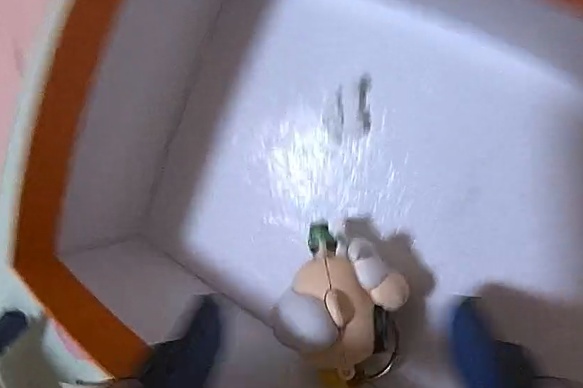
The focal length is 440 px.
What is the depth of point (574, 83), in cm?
11.1
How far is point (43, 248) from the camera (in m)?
0.12
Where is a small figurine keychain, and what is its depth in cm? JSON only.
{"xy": [333, 317], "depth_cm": 11.6}
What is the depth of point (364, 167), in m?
0.14
